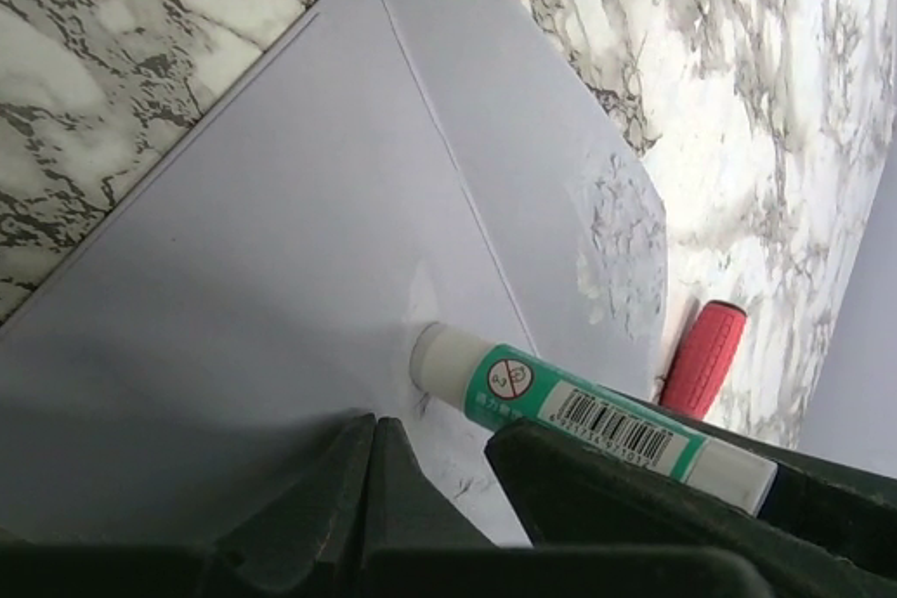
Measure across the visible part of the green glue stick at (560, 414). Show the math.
Real size ≈ 7.8 cm
Endpoints: (413, 350), (760, 502)
Size in the image = √((760 − 413)² + (502 − 350)²) = 379 px
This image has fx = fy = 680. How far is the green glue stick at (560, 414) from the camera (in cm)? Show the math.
Distance from the camera = focal length × real size / size in the image = 680 × 7.8 / 379 = 14.0 cm
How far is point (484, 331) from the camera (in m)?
0.183
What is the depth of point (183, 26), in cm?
10.1
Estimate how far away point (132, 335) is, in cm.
10.7
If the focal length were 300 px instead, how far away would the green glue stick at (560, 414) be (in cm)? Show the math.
Distance from the camera = focal length × real size / size in the image = 300 × 7.8 / 379 = 6.2 cm
